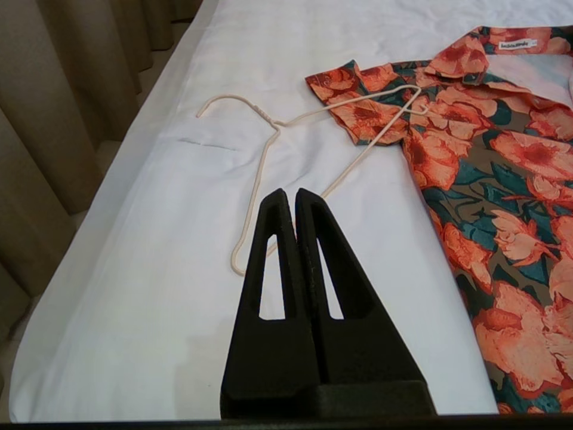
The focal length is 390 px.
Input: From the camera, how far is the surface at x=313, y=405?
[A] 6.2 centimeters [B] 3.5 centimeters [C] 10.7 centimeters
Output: [A] 6.2 centimeters
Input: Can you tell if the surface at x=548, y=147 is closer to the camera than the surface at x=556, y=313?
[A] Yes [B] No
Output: [B] No
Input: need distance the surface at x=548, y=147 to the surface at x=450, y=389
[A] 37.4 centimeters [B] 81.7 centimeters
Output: [A] 37.4 centimeters
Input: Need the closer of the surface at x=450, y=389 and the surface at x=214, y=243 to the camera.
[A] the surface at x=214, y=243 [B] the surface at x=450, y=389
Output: [B] the surface at x=450, y=389
